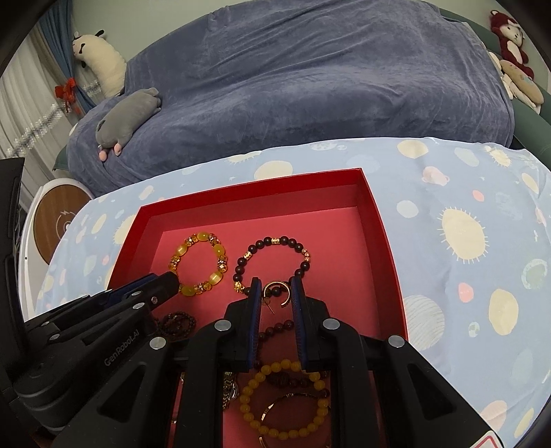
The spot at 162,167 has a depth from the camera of 755mm.
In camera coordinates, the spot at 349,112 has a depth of 580mm.
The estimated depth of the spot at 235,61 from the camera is 780mm.
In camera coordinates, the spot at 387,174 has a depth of 225mm.
